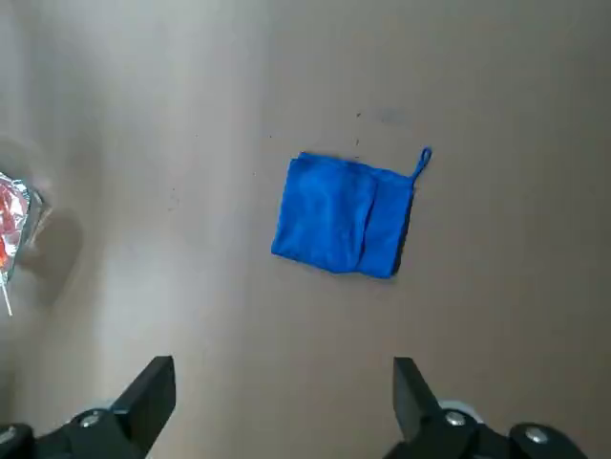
The gripper is lined up with the dishcloth @ (346, 215) once it moves 0.060 m right and 0.035 m up.
The range from the camera to the dishcloth @ (346, 215) is 0.497 m.
